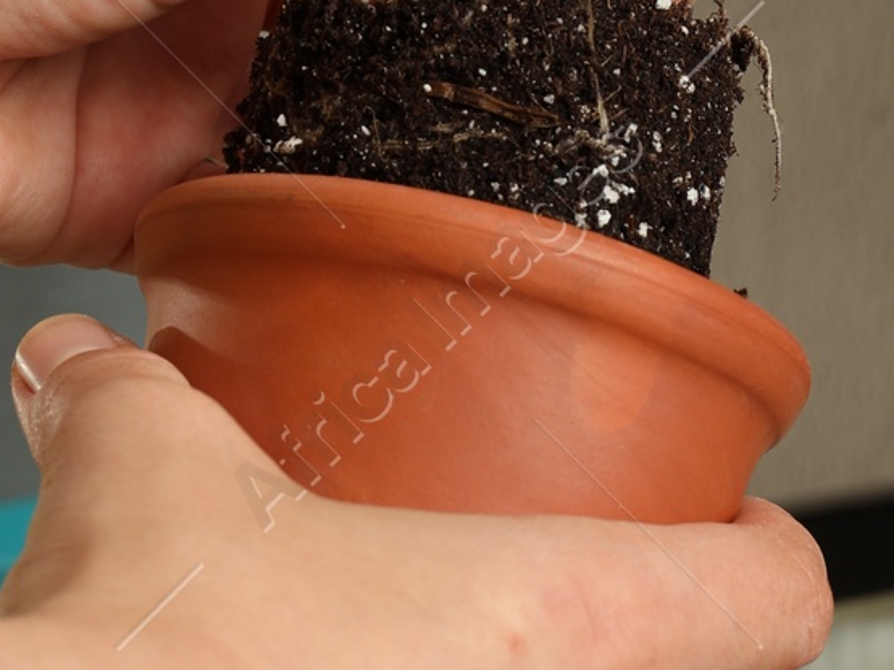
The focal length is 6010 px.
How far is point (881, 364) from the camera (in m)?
1.436
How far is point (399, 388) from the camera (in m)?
0.916
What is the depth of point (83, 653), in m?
0.806
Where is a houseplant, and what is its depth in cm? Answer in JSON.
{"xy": [541, 62], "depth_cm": 92.8}
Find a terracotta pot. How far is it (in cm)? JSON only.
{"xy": [460, 347], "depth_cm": 91.3}
